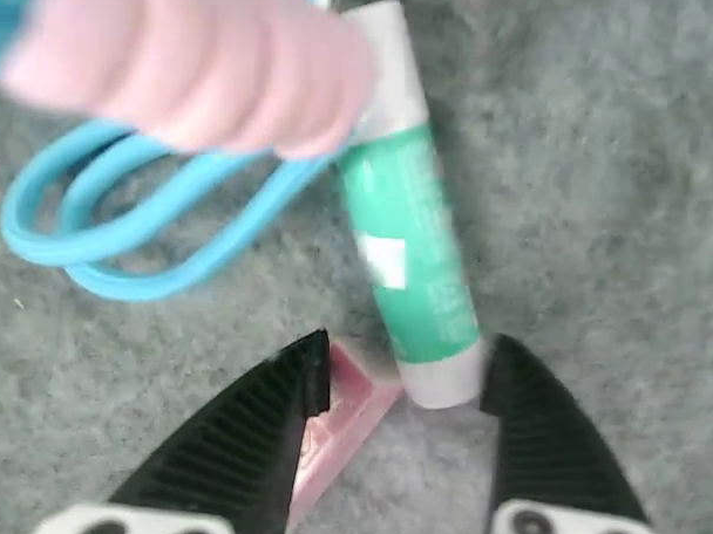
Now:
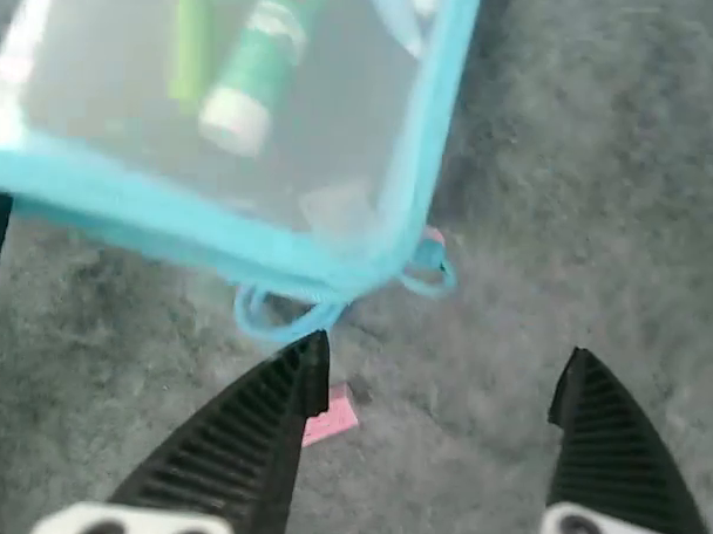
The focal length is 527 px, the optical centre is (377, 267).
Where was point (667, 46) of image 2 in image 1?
out of view
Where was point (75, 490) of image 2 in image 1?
out of view
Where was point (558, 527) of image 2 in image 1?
on the gripper
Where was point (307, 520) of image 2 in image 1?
out of view
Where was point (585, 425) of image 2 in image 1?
on the gripper
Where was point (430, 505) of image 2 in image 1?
out of view
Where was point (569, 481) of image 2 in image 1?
on the gripper
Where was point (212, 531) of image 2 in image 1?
on the gripper
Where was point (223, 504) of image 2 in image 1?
on the gripper
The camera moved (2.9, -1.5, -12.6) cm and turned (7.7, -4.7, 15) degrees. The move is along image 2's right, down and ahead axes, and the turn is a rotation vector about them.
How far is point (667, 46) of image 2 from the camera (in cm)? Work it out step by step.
Match in image 1: out of view, so can't triangulate
Estimated depth ≈ 22.8 cm
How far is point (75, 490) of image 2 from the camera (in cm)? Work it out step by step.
Match in image 1: out of view, so can't triangulate
Estimated depth ≈ 27.0 cm
